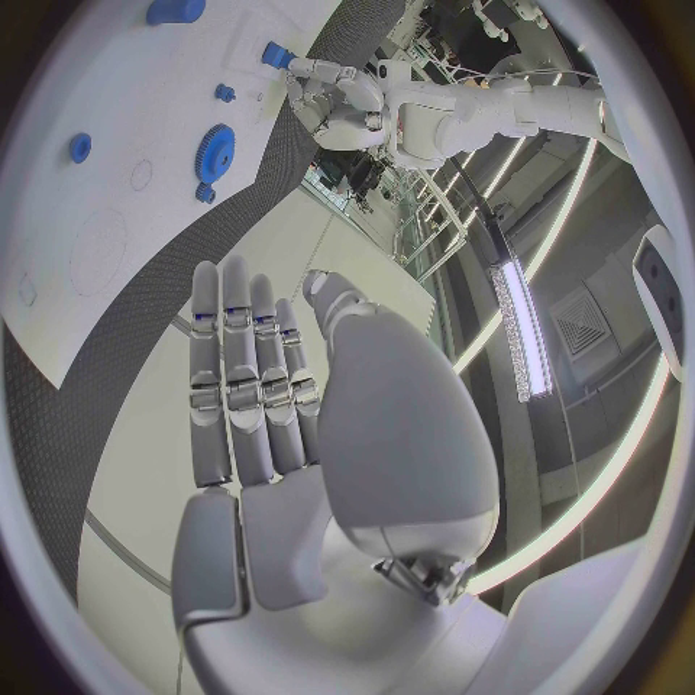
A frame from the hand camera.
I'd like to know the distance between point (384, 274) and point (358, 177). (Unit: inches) Roughly 35.5 inches.
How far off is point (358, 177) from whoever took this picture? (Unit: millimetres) Somewhere near 1593 millimetres.
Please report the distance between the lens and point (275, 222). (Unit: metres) Roughly 1.089 metres from the viewpoint.
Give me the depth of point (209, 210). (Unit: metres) I'd say 0.219 metres.
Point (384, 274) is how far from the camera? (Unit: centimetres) Maybe 138.4 centimetres.
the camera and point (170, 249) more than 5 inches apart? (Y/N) Y.
